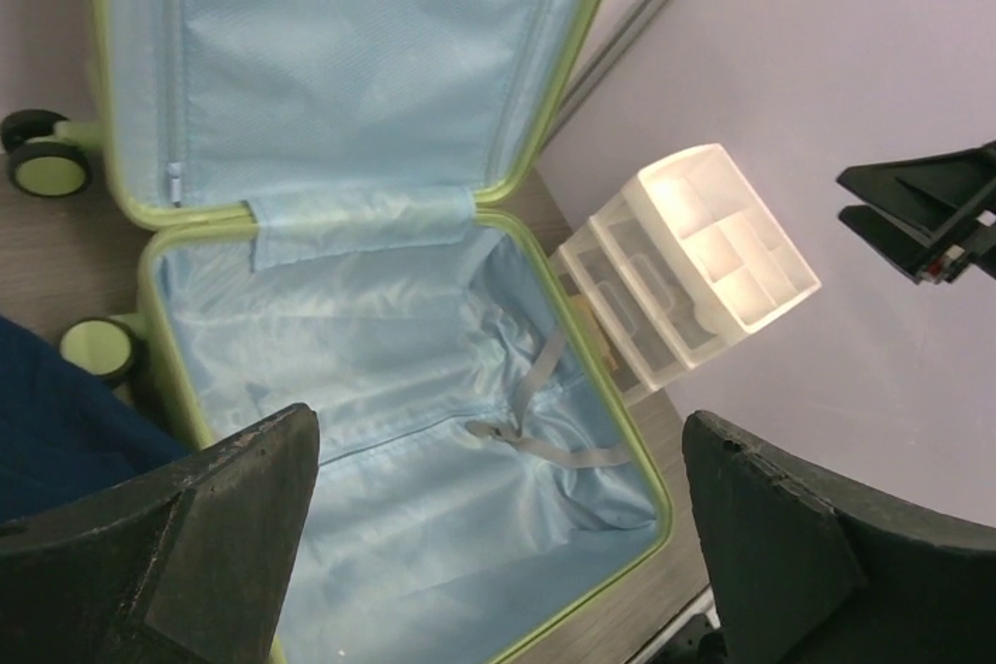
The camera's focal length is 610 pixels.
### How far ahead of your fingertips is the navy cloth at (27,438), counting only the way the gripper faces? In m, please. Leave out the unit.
0.113

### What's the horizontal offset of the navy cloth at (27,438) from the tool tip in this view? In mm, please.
left: 295

